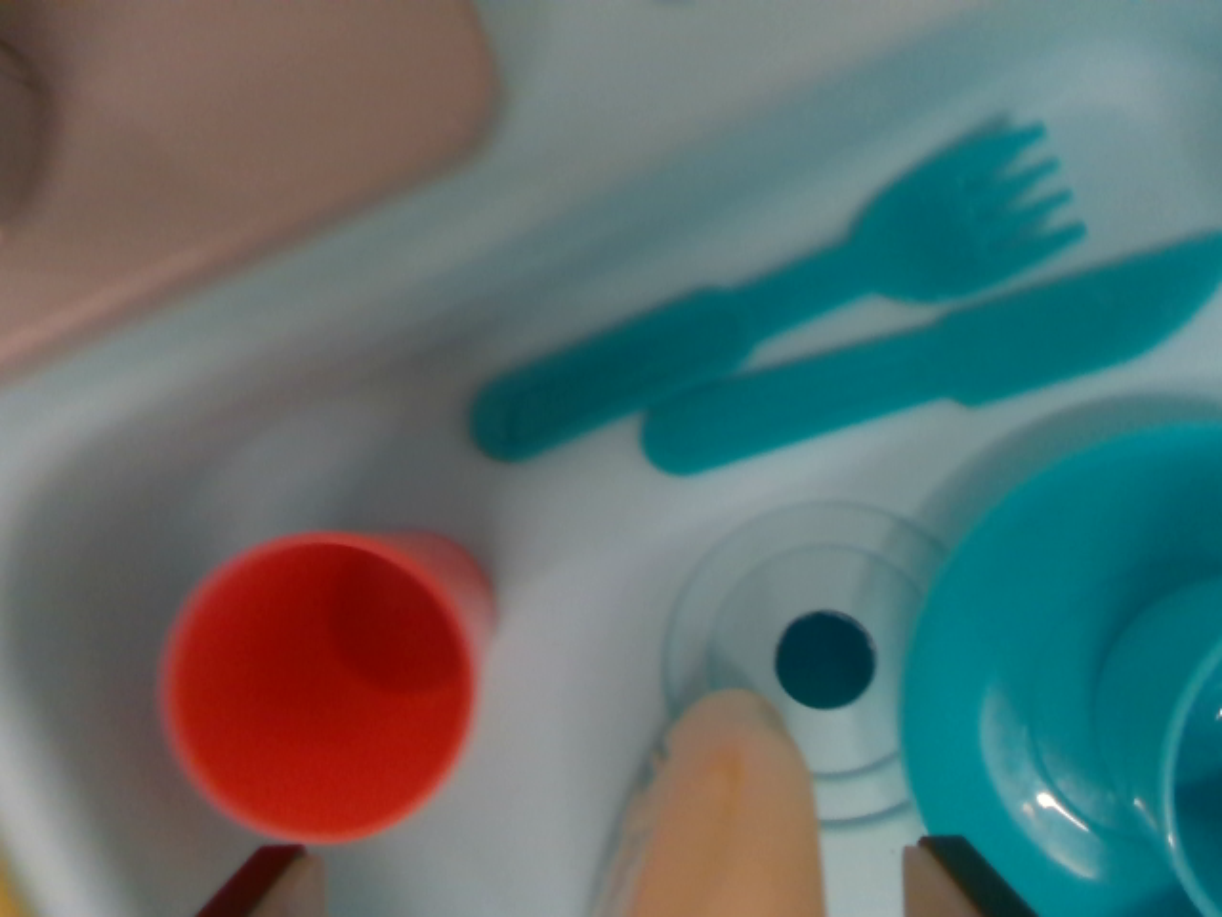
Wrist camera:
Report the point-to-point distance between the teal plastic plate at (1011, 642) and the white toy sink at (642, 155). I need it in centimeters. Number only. 10.7
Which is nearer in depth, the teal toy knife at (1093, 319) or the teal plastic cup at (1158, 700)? teal plastic cup
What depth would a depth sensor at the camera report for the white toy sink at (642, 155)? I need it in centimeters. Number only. 14.5
